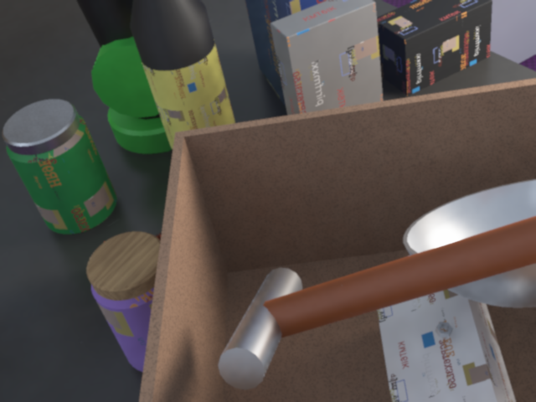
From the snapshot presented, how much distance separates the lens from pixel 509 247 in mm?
381

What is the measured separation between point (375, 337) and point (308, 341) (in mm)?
57

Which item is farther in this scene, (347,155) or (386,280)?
(347,155)

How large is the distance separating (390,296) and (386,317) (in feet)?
0.387

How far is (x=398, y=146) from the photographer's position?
1.889ft

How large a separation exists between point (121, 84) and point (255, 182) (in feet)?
0.862

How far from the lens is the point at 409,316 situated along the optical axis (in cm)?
51.0

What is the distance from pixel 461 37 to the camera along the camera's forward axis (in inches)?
32.48

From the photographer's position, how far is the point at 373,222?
63.5 centimetres

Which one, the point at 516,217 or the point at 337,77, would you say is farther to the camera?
the point at 337,77

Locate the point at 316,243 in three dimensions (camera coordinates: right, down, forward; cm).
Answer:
(4.5, 3.9, 65.2)

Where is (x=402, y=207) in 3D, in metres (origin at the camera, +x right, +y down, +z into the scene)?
(0.118, 0.006, 0.623)

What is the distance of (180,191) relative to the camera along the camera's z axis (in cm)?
52.8

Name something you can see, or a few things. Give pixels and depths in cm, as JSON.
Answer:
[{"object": "box", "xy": [432, 40], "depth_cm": 80.6}, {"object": "nut", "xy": [445, 327], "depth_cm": 48.4}]

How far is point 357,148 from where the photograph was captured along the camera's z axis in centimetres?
57.7

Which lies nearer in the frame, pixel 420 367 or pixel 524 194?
pixel 420 367

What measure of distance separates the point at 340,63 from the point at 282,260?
191 millimetres

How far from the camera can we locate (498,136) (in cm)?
57.1
